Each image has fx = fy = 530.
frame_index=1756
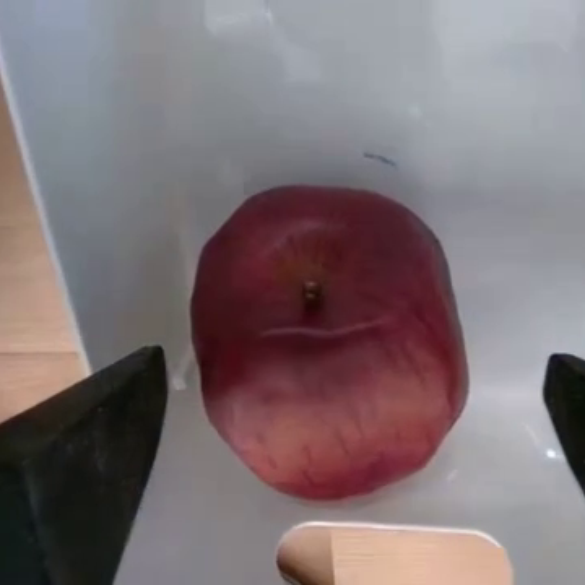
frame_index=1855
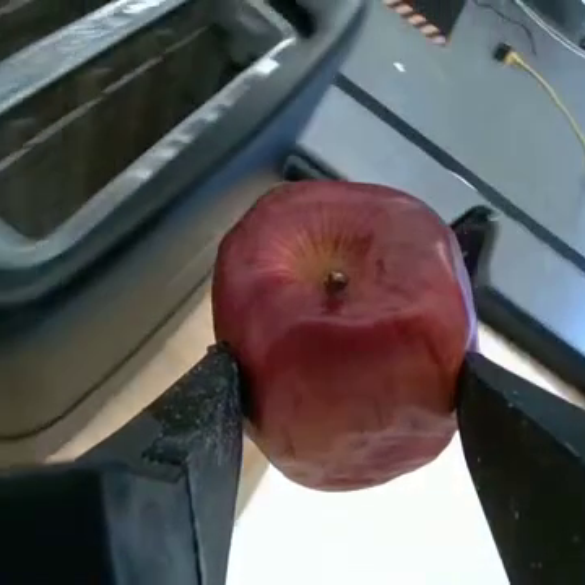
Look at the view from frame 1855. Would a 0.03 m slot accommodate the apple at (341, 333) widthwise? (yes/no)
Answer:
no
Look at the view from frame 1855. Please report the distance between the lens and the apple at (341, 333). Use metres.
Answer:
The camera is 0.092 m from the apple at (341, 333).
